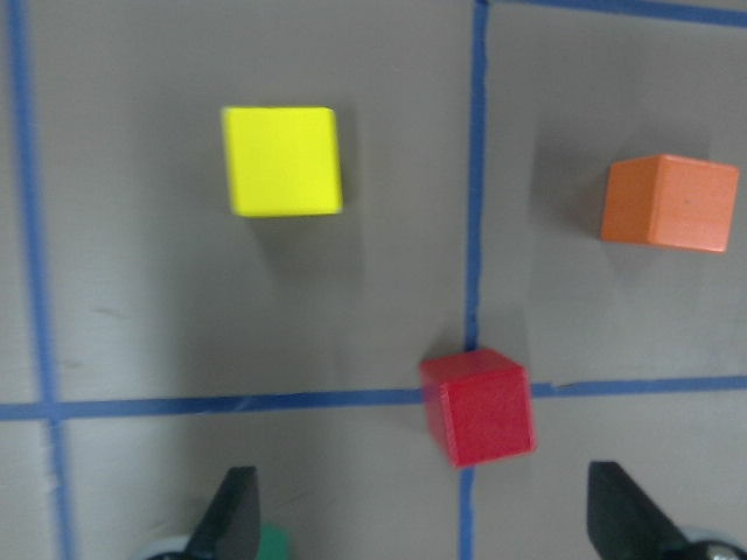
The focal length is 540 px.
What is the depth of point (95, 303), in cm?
29.4
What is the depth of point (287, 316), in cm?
31.2
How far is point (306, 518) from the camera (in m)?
0.328
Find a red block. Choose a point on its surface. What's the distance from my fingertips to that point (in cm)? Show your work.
Where the fingertips would meet: pixel (418, 476), depth: about 16.0 cm
Red block: pixel (479, 393), depth: about 28.5 cm
Forward = object depth - fingertip depth = 28.5 - 16.0 = 12.5 cm
Right of the fingertips: about 4.2 cm
Down from the fingertips: about 0.1 cm
Straight-line distance = sqrt(forward^2 + right^2 + down^2) = sqrt(12.5^2 + 4.2^2 + 0.1^2) = 13.2 cm
